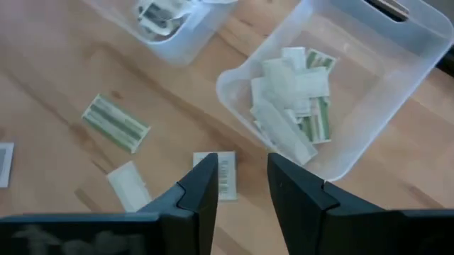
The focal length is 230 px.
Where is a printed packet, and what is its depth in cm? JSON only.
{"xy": [225, 173], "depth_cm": 27.4}
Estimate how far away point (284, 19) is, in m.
0.307
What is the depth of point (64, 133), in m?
0.300
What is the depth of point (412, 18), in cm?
22.6
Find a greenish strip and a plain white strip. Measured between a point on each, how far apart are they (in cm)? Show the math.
Greenish strip: pixel (115, 122), depth ≈ 29.7 cm
Plain white strip: pixel (129, 185), depth ≈ 28.2 cm
Difference in the image plane ≈ 8.1 cm
Depth difference = 29.7 - 28.2 = 1.5 cm
Total distance = √(difference in the image plane² + depth difference²) = √(8.1² + 1.5²) = 8.2 cm
